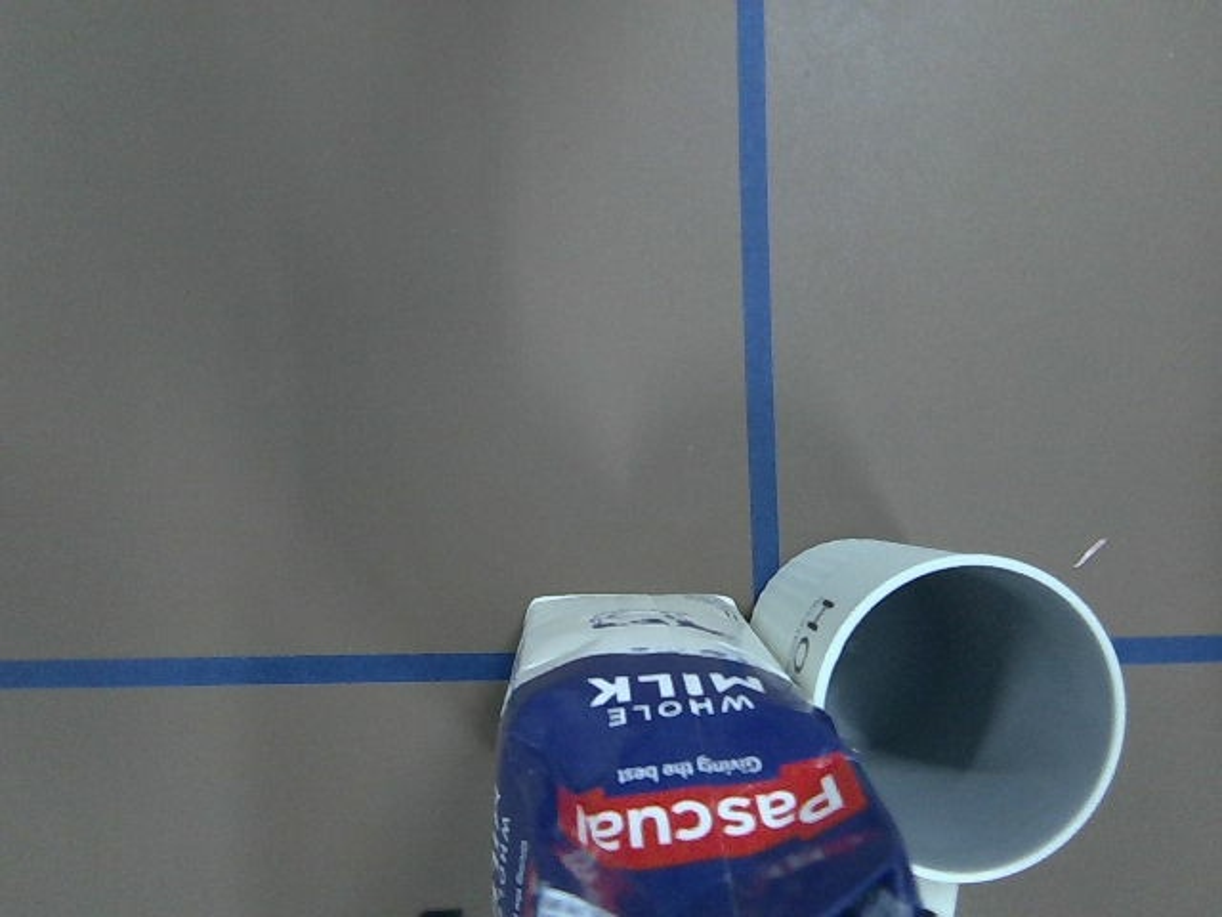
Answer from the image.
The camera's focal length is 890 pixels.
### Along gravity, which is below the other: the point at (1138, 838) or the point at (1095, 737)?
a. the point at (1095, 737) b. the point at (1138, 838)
b.

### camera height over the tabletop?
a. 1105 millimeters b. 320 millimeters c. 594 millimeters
b.

